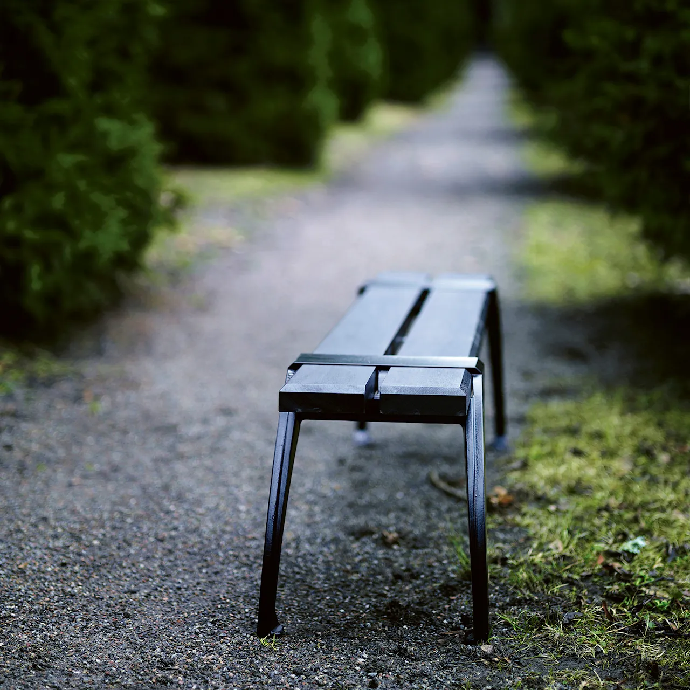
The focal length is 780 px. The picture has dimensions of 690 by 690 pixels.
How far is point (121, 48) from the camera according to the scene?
511 centimetres

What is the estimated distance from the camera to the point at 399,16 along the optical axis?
21.8 meters

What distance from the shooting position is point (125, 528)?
2.87 metres

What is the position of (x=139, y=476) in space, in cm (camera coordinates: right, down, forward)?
(-86, 55, 329)

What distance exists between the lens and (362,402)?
219cm

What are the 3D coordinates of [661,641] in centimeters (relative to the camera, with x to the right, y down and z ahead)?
(89, 83, 220)

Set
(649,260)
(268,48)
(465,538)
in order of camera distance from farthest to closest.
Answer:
(268,48) > (649,260) > (465,538)

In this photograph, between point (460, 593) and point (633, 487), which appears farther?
point (633, 487)

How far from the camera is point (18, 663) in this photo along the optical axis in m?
2.13

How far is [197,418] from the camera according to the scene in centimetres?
390

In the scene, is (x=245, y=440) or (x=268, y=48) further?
(x=268, y=48)

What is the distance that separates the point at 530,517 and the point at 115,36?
156 inches

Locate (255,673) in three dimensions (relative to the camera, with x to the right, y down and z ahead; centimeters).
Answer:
(-24, 89, 212)

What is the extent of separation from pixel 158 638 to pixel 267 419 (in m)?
1.72

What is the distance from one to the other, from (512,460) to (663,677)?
4.62 feet

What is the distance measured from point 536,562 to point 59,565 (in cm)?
159

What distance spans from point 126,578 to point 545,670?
4.37ft

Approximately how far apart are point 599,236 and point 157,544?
19.7 ft

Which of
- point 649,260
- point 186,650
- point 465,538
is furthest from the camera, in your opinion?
point 649,260

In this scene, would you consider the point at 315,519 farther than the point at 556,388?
No

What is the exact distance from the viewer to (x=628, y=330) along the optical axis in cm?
508

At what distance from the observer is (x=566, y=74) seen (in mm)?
8844

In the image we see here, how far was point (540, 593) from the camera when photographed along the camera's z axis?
247 cm
